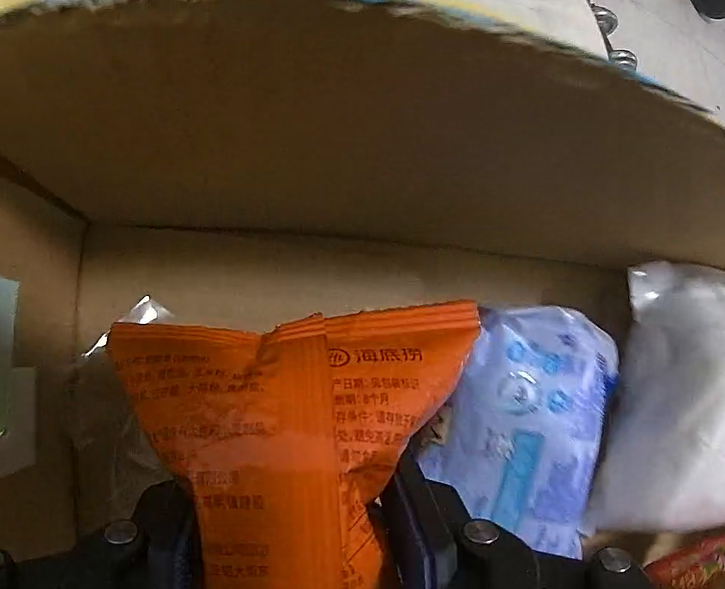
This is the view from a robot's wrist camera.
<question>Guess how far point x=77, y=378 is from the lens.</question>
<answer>about 0.15 metres</answer>
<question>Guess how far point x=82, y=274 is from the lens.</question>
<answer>about 0.15 metres</answer>
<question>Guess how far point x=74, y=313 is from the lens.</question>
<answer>about 0.14 metres</answer>
